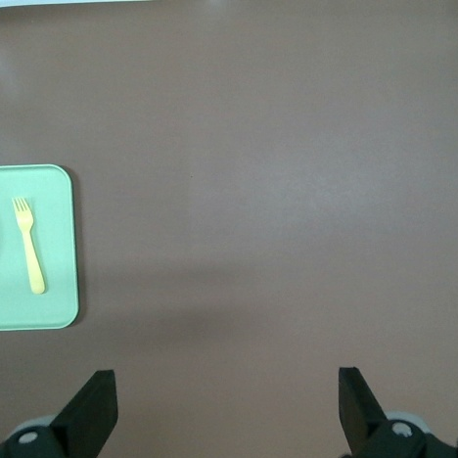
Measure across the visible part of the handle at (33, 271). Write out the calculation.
Actual span ≈ 10.2 cm
Edge pixels: (24, 232), (39, 293)
Span in pixels = √((39 - 24)² + (293 - 232)²) = 63 px
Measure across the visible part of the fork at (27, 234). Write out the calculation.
Actual span ≈ 15.7 cm
Edge pixels: (20, 198), (40, 292)
Span in pixels = √((40 - 20)² + (292 - 198)²) = 96 px
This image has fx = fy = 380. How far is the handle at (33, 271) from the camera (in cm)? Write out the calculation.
Distance = focal length · actual span / span in pixels = 380 · 10.2 / 63 = 61.5 cm
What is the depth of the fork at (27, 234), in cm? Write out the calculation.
Distance = focal length · actual span / span in pixels = 380 · 15.7 / 96 = 62.1 cm
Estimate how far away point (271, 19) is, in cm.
59.9
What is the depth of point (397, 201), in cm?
61.2
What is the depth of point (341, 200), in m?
0.612
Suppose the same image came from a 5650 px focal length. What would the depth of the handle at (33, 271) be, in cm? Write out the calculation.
Distance = focal length · actual span / span in pixels = 5650 · 10.2 / 63 = 914.8 cm
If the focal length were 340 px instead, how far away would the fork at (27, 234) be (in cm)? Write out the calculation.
Distance = focal length · actual span / span in pixels = 340 · 15.7 / 96 = 55.6 cm
